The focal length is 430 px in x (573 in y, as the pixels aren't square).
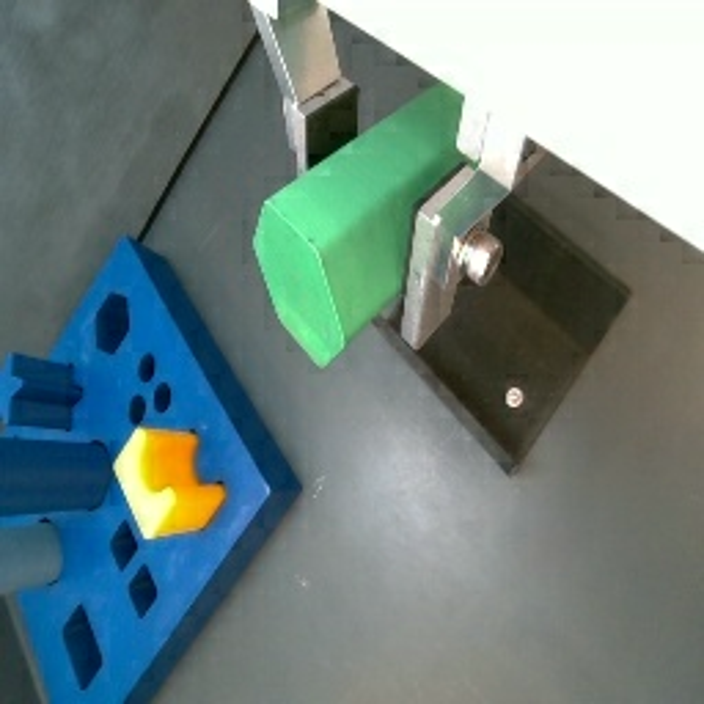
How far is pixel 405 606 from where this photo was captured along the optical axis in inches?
11.81

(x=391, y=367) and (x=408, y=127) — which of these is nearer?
(x=408, y=127)

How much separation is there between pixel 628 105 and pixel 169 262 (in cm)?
42.3

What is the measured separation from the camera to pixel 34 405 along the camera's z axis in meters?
0.347

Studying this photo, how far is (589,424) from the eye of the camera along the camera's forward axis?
0.899ft

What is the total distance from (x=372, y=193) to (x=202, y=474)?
0.246 metres

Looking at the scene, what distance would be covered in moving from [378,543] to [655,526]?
0.174 m

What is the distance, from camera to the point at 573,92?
0.066 m

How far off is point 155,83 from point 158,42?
0.027 meters

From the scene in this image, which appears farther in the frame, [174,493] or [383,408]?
[383,408]

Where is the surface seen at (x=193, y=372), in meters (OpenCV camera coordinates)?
(-0.116, 0.010, 0.332)

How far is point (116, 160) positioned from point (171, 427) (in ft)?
0.708

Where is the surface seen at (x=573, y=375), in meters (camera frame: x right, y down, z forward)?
(0.148, 0.010, 0.276)

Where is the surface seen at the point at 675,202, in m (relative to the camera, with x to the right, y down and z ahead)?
(0.048, -0.017, 0.062)

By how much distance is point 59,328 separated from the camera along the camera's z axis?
43.6 cm

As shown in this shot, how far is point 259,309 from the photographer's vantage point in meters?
0.378

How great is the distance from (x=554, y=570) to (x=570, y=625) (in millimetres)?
25

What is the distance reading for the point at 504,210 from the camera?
28.1 centimetres

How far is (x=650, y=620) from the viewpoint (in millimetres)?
249

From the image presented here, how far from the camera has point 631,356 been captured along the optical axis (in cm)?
27.1

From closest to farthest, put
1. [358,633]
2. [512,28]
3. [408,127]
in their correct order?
[512,28] < [408,127] < [358,633]

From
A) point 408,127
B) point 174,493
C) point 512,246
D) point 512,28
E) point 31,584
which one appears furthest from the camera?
point 31,584

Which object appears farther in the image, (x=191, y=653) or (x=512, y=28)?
(x=191, y=653)
